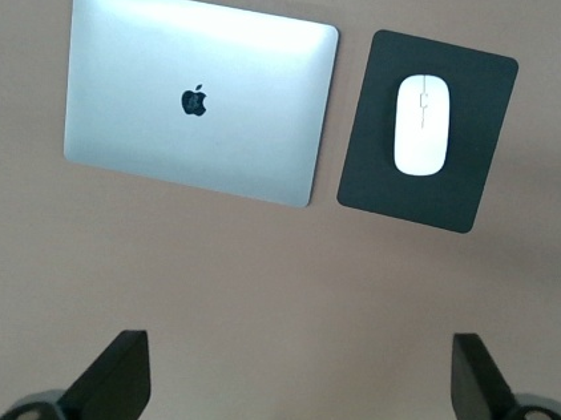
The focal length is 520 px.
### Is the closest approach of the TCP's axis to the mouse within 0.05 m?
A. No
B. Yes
A

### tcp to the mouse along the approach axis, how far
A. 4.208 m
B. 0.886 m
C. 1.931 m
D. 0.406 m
D

